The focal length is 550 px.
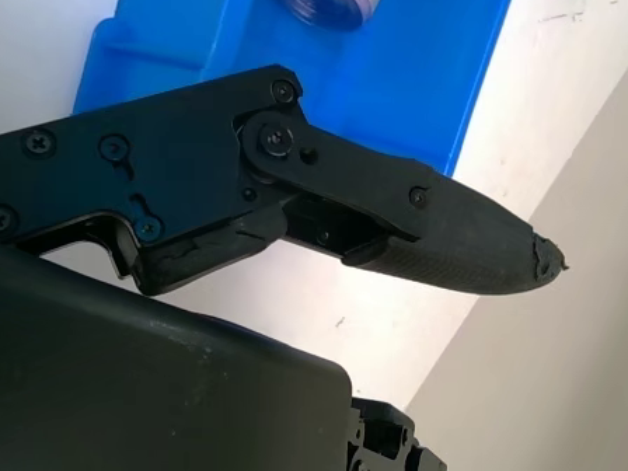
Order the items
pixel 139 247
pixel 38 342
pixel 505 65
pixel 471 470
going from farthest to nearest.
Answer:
pixel 471 470 → pixel 505 65 → pixel 139 247 → pixel 38 342

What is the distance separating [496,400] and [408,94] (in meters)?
0.42

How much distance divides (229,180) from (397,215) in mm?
30

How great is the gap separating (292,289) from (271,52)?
0.442 feet

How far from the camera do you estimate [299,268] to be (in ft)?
1.05

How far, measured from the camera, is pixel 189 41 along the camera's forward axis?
16.3 cm

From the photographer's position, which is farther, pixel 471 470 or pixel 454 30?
pixel 471 470

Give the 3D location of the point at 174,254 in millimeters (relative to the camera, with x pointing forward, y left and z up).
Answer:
(81, 21, -3)

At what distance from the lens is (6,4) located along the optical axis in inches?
6.91

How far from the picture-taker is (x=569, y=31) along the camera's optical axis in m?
0.49

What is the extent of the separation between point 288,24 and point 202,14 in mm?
113

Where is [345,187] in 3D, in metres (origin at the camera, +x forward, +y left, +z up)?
(0.092, -0.005, 0.008)

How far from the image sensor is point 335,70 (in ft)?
0.98

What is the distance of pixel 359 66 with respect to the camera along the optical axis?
0.978 feet

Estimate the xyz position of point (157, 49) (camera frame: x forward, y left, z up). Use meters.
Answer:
(0.173, 0.050, 0.059)

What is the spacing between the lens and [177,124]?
80 millimetres

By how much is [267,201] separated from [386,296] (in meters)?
0.33

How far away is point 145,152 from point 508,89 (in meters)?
0.42

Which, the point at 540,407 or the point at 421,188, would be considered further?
the point at 540,407

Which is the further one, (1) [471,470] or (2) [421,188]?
(1) [471,470]

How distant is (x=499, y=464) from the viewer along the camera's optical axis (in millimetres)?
572

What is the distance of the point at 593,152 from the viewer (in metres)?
0.65

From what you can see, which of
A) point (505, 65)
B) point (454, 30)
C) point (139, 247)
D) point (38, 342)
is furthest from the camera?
point (505, 65)
